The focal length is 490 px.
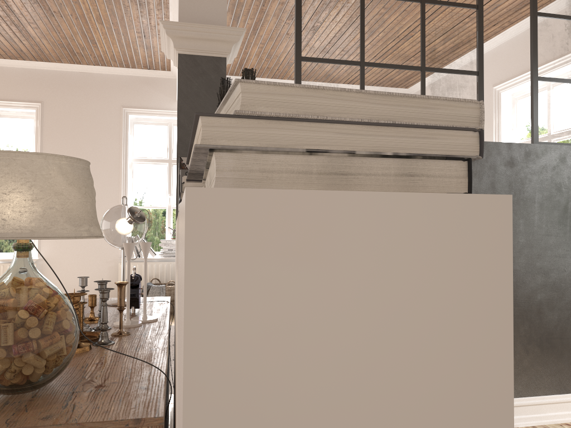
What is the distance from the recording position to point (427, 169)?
0.36m

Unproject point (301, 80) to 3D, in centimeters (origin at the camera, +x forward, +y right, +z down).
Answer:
(255, 8, -69)

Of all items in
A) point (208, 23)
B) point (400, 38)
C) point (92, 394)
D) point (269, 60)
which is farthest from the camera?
point (269, 60)

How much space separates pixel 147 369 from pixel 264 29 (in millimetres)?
4583

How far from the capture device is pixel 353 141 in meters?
0.35

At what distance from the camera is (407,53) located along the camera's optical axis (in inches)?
106

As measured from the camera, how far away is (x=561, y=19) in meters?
2.92

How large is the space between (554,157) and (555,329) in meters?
0.95

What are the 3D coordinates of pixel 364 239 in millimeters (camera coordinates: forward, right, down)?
(325, 52, 17)

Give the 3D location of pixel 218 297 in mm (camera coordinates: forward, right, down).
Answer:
(304, -41, 52)

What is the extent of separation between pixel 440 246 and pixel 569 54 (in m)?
3.18

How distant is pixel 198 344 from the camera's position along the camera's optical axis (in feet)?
0.99

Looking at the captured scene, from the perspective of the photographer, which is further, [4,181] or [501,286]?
[4,181]

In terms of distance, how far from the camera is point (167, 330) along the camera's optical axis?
1469mm

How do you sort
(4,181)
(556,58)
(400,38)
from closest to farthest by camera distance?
(4,181) → (400,38) → (556,58)

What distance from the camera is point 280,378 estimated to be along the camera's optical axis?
1.02ft

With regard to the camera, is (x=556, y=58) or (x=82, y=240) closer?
(x=556, y=58)

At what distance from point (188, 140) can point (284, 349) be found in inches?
83.1

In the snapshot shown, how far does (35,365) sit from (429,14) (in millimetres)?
2627

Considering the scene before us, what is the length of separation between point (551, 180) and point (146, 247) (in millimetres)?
2263

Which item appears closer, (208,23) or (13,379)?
(13,379)

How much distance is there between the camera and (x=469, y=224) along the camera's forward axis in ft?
1.12

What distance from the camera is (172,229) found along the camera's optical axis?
6490 millimetres
